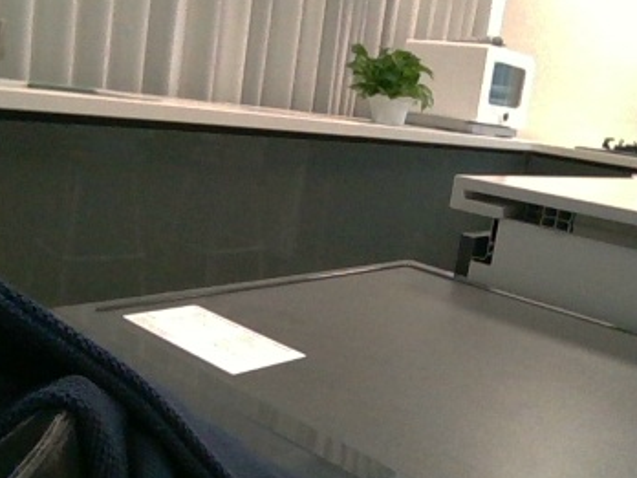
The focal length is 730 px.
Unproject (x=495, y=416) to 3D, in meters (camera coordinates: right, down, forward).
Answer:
(0.115, 0.115, 0.474)

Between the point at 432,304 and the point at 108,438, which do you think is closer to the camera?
the point at 108,438

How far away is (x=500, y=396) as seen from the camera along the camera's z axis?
0.51 m

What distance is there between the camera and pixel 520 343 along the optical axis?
0.65 meters

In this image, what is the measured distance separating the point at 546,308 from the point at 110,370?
0.73m

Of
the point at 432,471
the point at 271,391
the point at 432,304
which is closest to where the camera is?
the point at 432,471

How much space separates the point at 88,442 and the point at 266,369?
0.40 metres

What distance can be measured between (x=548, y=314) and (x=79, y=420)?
2.396ft

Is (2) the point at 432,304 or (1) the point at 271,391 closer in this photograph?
(1) the point at 271,391

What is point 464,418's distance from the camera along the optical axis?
0.46 metres

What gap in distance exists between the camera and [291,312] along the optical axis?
0.64 metres

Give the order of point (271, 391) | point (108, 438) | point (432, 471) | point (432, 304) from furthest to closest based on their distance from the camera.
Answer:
point (432, 304), point (271, 391), point (432, 471), point (108, 438)

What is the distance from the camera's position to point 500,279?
0.85 m

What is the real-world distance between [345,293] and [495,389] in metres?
0.23

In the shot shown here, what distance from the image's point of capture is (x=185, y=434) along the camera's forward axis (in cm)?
11.0

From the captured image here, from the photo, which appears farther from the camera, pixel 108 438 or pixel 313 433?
pixel 313 433

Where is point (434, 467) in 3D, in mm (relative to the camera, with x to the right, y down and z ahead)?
(62, 123, 391)

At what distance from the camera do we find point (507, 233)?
0.84 meters

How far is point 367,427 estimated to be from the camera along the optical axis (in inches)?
16.88

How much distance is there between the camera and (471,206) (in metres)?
0.87

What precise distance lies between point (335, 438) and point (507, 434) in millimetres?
114

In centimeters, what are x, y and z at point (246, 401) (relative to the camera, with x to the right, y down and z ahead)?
(-4.2, 9.6, 43.0)
